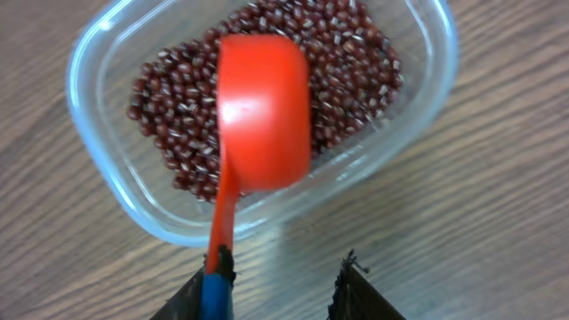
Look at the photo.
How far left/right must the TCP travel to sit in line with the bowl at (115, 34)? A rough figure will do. 3 inches left
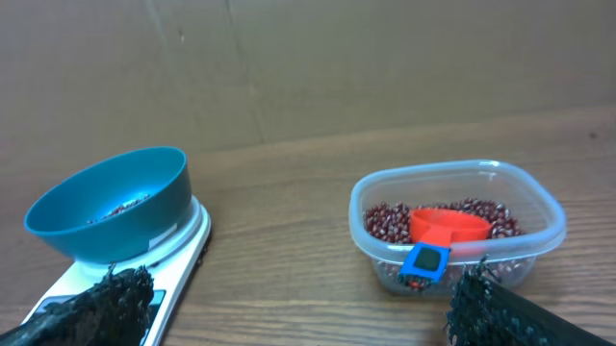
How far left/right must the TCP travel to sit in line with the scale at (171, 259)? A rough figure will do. 6 inches left
